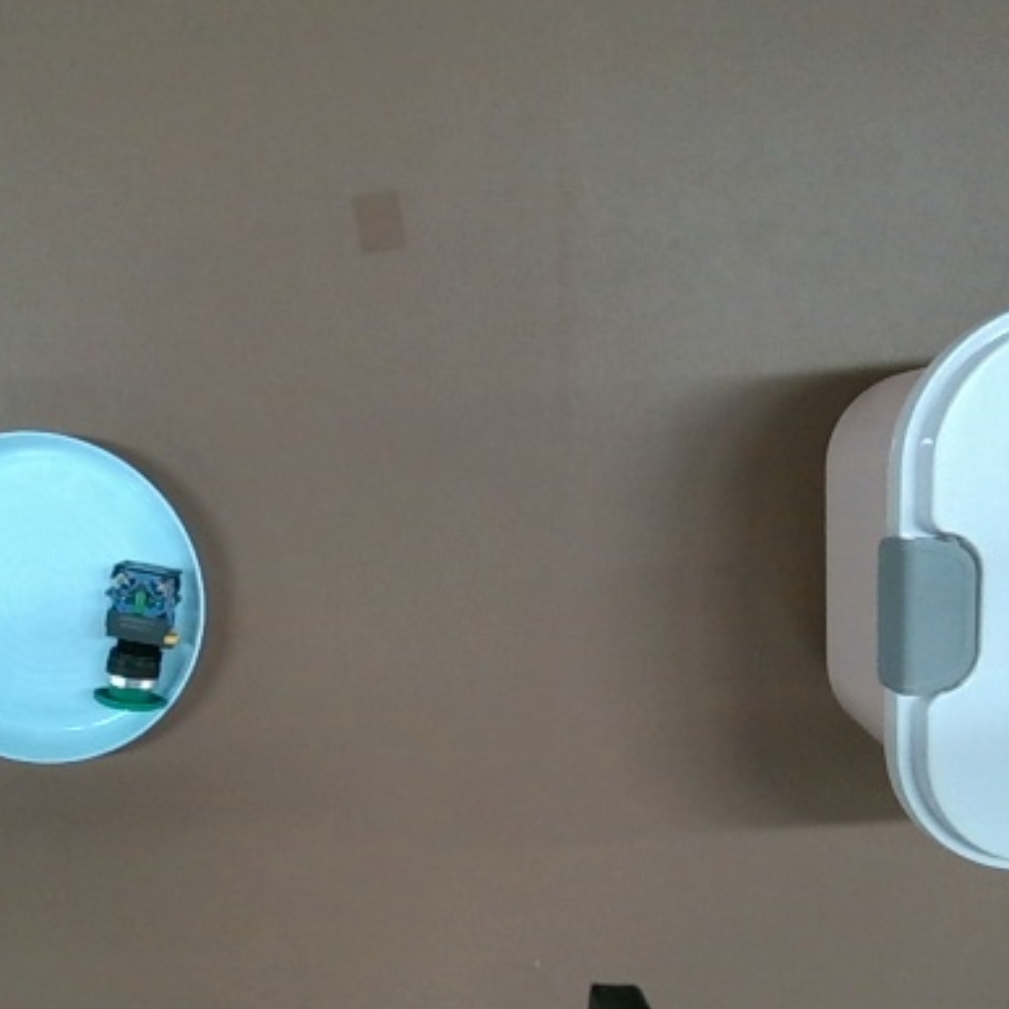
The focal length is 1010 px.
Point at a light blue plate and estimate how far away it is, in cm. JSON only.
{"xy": [1, 543], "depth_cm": 56.7}
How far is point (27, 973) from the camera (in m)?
0.621
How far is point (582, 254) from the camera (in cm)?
52.8
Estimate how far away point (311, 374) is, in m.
0.545
